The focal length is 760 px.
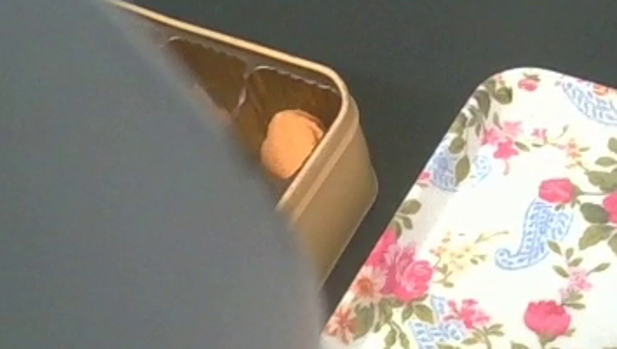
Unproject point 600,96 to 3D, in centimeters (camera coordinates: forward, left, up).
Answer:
(29.1, -11.5, 3.0)

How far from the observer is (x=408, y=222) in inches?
11.13

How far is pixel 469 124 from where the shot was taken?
0.30 metres

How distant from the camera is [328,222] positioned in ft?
0.90

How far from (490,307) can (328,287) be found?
0.06 metres

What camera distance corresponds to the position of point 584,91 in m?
0.29

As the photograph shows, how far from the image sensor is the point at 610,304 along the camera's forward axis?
0.828 ft

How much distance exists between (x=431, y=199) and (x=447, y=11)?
10.9 cm

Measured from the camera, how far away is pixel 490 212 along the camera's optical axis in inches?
11.25

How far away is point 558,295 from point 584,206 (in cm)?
3.9

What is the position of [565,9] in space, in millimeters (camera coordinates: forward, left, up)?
(337, -116, 74)

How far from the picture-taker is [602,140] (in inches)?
11.46

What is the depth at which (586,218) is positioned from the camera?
0.898 feet

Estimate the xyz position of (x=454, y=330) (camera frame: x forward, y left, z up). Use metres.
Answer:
(0.262, -0.052, -0.056)

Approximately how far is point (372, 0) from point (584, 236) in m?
0.16

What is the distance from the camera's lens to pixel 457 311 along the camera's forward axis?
10.48 inches
